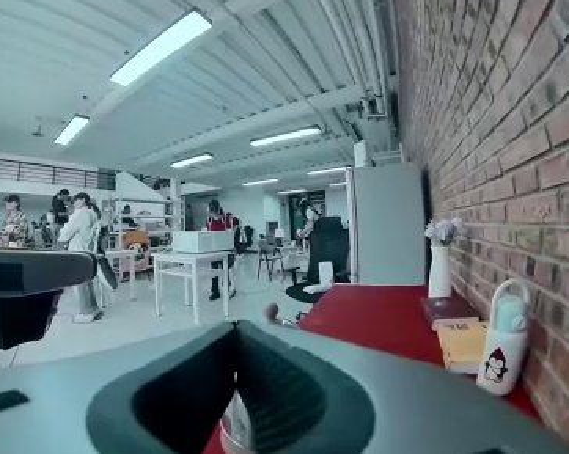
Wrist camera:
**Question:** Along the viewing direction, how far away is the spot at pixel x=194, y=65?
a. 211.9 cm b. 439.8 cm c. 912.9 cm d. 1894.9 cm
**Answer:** a

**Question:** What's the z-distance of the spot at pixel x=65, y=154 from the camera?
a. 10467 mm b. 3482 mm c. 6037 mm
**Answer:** b

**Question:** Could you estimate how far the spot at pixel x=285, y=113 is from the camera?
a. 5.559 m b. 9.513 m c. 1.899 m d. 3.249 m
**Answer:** d

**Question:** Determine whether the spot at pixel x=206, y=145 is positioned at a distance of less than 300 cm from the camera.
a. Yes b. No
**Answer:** b

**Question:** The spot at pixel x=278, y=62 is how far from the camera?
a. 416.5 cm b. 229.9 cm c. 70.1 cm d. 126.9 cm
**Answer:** b

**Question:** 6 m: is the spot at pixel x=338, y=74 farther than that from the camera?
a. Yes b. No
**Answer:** b

